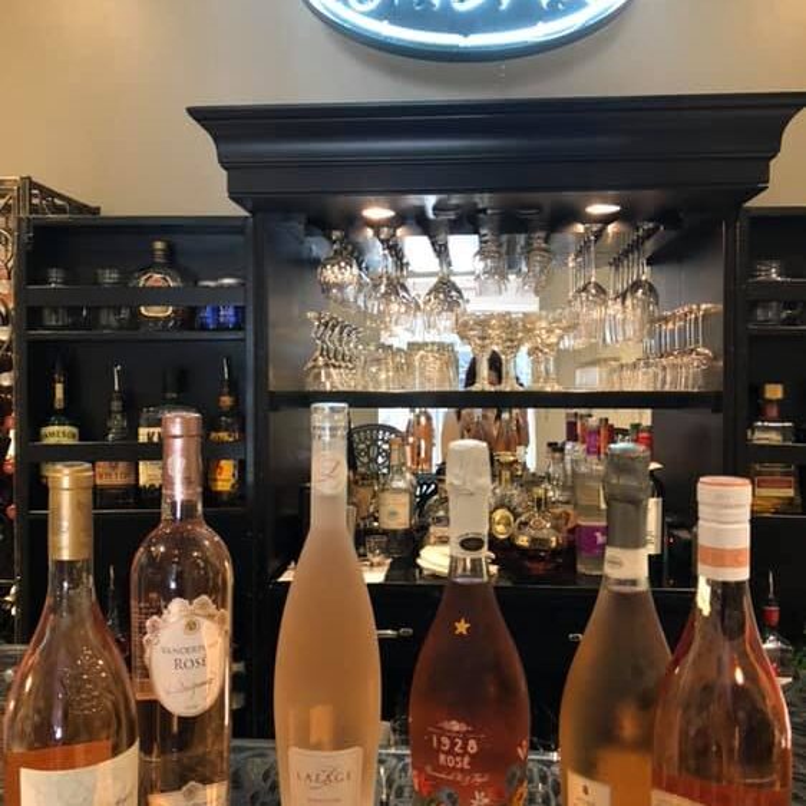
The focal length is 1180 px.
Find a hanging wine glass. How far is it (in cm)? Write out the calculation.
Pixel: (443, 291)
Endpoints: (442, 227), (442, 333)
Apparent size = 333 - 227 = 106 px
Physical size ≈ 19.2 cm
Depth = focal length · physical size / apparent size = 1180 · 19.2 / 106 = 213.7 cm
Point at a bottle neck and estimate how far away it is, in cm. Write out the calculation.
Pixel: (329, 479)
Endpoints: (329, 428), (329, 529)
Apparent size = 529 - 428 = 101 px
Physical size ≈ 7.6 cm
Depth = focal length · physical size / apparent size = 1180 · 7.6 / 101 = 88.8 cm
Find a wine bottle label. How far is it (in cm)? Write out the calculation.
Pixel: (188, 654)
Endpoints: (182, 716), (195, 598)
Apparent size = √((195 - 182)² + (716 - 598)²) = 119 px
Physical size ≈ 9.0 cm
Depth = focal length · physical size / apparent size = 1180 · 9.0 / 119 = 89.2 cm
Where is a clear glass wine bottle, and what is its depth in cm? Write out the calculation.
Pixel: (722, 677)
Endpoints: (722, 476), (722, 803)
Apparent size = 803 - 476 = 327 px
Physical size ≈ 22.0 cm
Depth = focal length · physical size / apparent size = 1180 · 22.0 / 327 = 79.4 cm
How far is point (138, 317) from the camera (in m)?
2.05
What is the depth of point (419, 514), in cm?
219.7
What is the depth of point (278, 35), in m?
2.32
